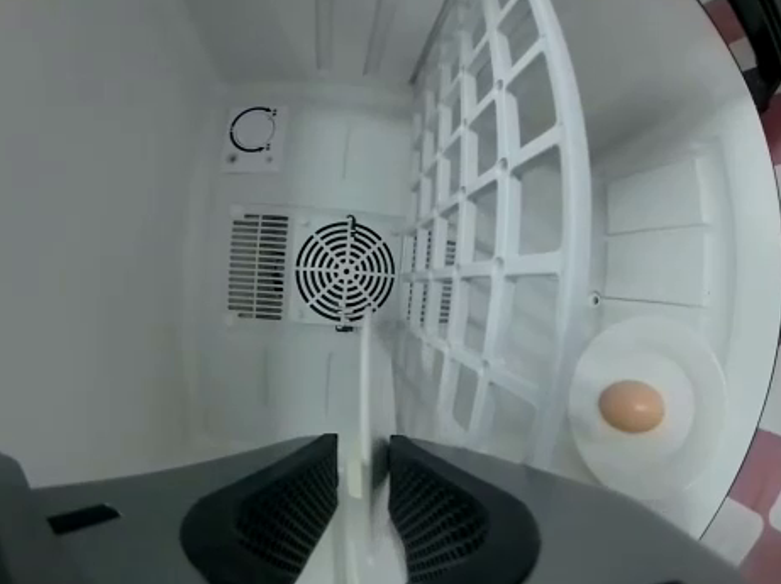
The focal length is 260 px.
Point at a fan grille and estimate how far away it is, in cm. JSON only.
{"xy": [343, 264], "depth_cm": 19.1}
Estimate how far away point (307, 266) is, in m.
0.19
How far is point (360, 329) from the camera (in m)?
0.21
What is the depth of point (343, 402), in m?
0.22
